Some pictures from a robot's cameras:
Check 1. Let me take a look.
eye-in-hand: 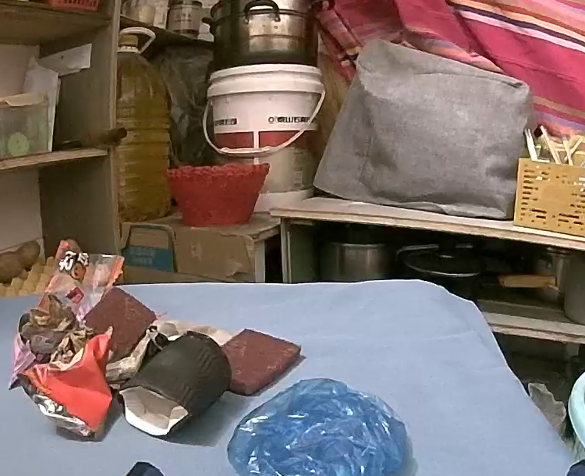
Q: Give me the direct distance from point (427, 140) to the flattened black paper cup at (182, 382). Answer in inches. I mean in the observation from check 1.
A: 30.6 inches
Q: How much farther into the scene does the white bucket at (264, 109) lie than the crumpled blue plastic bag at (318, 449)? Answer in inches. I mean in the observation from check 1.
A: 36.0 inches
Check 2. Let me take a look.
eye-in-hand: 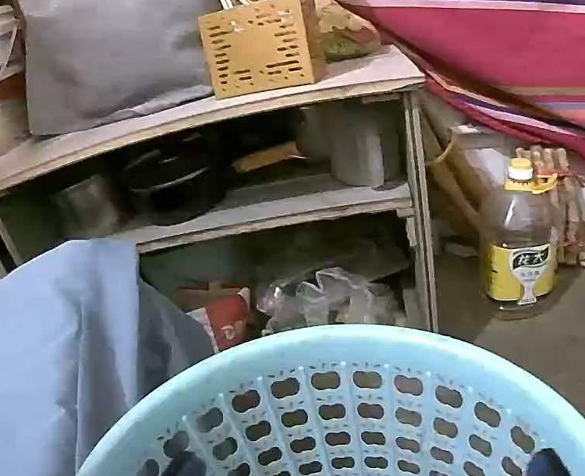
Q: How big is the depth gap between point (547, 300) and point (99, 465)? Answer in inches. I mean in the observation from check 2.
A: 30.0 inches
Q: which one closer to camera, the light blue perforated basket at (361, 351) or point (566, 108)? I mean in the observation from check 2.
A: The light blue perforated basket at (361, 351)
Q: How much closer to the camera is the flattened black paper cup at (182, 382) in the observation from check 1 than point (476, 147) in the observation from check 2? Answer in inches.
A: 30.0 inches
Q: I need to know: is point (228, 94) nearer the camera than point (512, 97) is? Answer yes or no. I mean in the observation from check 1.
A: No
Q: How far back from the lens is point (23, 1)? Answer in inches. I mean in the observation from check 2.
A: 27.7 inches
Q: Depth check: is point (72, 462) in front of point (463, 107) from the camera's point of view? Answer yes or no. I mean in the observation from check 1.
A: Yes
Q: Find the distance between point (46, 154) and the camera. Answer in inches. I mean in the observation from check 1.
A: 32.5 inches
